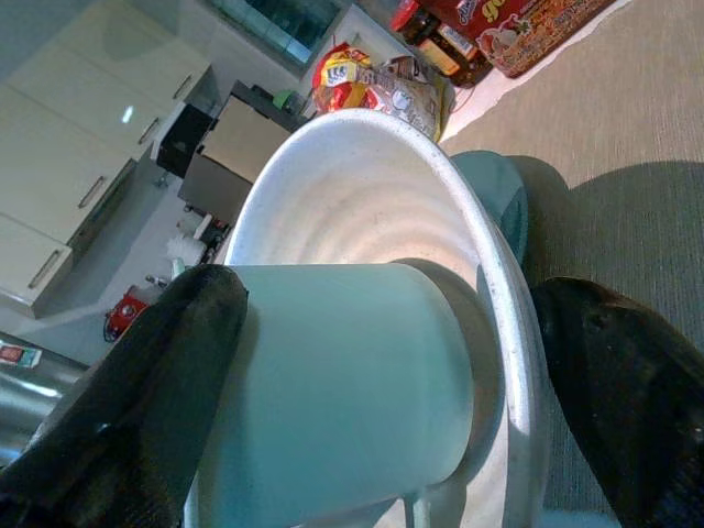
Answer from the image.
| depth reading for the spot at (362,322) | 11.2 centimeters |
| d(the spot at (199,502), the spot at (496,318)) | 6.5 centimeters |
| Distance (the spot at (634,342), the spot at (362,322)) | 6.1 centimeters |
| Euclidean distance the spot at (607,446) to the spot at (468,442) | 5.0 centimeters |
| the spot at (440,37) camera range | 44.1 centimeters |
